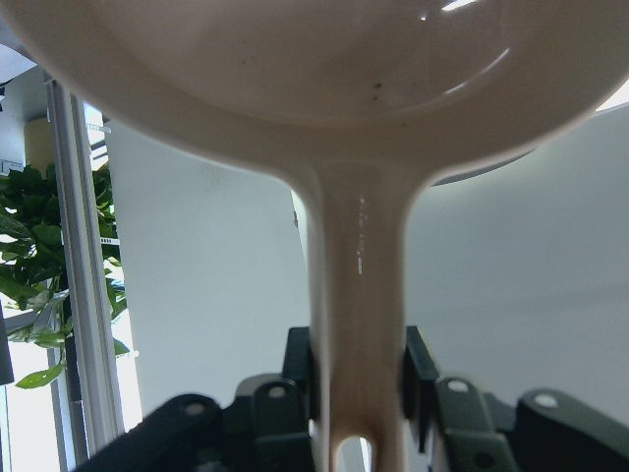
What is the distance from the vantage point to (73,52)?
0.452ft

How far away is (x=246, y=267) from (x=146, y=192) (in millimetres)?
618

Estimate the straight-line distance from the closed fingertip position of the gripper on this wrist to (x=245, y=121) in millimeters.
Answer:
90

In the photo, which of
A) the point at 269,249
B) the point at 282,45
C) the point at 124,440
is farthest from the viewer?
the point at 269,249

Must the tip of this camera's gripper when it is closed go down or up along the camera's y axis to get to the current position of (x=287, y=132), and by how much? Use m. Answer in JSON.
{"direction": "up", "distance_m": 0.076}

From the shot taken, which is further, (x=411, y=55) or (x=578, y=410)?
(x=411, y=55)

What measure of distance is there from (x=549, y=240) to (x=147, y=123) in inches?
62.68

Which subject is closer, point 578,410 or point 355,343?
point 578,410

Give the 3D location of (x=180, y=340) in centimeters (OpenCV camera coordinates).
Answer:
(-58.5, 43.5, 189.0)

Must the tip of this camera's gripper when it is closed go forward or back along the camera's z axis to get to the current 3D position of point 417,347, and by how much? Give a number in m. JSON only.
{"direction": "back", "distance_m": 0.024}

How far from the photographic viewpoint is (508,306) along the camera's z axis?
156.3 centimetres

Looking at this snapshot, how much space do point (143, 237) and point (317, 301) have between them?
6.637 ft

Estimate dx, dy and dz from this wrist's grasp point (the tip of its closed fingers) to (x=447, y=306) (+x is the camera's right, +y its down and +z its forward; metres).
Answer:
(0.441, 0.219, 1.502)

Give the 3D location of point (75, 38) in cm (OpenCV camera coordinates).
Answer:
(-7.7, -6.1, 14.2)

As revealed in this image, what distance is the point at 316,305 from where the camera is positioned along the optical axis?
0.450 feet

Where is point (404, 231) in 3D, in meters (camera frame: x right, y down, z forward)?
(0.024, -0.001, 0.136)

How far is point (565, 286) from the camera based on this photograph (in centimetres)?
148.2

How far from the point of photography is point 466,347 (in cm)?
162.2

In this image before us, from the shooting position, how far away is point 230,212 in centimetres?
182.0

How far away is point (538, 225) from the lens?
153.3 centimetres

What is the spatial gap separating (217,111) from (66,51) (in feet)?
0.17

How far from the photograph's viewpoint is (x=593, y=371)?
1426mm

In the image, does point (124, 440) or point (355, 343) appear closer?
point (124, 440)

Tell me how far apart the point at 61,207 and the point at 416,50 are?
50.8cm

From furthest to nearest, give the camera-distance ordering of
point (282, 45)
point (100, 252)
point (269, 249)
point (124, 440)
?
point (269, 249)
point (100, 252)
point (282, 45)
point (124, 440)

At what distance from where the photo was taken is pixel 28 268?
76.65 inches
